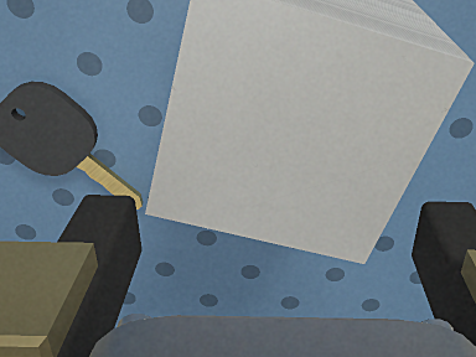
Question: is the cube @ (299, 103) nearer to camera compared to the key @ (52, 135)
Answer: Yes.

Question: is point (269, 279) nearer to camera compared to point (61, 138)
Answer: No.

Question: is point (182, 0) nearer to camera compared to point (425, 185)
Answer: Yes.

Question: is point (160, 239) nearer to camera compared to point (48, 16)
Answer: No.

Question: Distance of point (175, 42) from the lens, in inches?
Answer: 5.3 inches.

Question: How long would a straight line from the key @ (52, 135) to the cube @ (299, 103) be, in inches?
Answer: 3.6 inches.

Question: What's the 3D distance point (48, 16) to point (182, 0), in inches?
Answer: 1.4 inches.

